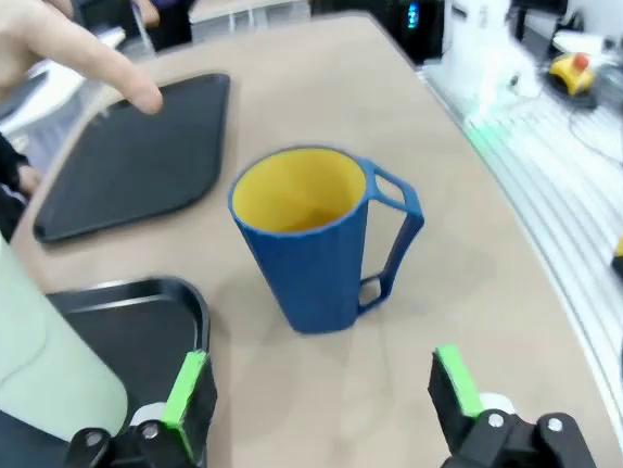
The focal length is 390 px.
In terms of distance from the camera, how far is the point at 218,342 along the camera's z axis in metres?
0.29

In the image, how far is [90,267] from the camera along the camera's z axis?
14.39 inches

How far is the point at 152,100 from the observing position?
187 millimetres

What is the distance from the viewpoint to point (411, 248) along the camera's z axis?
0.33m

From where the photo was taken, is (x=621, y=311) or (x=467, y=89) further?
(x=467, y=89)

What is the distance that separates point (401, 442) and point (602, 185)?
588mm

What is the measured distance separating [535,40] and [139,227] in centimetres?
334.3

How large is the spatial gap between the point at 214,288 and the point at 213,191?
131mm

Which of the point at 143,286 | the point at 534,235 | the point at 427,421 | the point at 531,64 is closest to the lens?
the point at 427,421

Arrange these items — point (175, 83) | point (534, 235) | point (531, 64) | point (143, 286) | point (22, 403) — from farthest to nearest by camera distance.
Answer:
point (531, 64) > point (175, 83) > point (534, 235) > point (143, 286) > point (22, 403)

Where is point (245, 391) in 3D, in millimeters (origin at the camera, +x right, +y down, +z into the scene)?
(-46, 109, 257)

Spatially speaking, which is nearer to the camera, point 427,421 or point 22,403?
point 22,403

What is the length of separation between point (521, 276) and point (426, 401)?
13.4 cm

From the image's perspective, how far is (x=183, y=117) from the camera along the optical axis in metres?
0.54

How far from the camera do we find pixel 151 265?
1.162 feet

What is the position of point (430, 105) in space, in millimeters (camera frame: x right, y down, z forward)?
(153, -167, 477)

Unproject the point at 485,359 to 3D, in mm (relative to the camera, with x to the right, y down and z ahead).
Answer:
(121, 87, 246)

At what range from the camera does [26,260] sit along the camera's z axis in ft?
1.29

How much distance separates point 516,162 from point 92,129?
0.72 meters

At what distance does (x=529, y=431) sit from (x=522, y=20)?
2958mm

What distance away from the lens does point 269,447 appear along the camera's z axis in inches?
8.94

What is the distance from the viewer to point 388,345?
26.7cm

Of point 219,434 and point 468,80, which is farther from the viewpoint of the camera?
point 468,80
